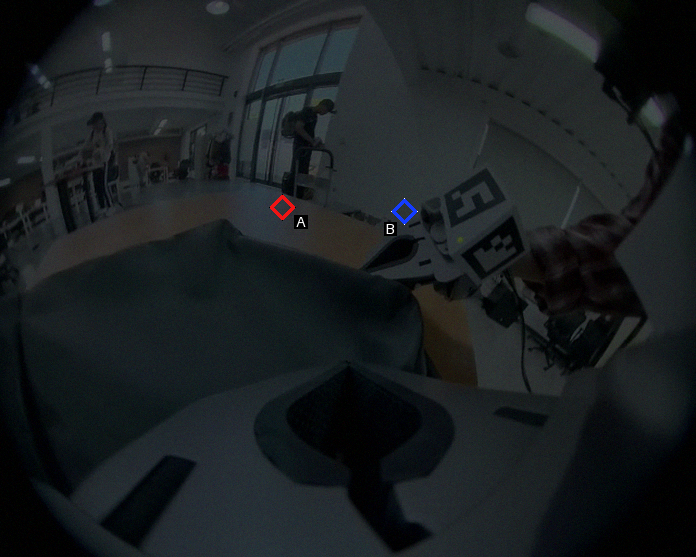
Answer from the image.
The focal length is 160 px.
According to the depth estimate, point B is 2423 millimetres from the camera.
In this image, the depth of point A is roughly 586 millimetres.
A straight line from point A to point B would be 2321 millimetres long.
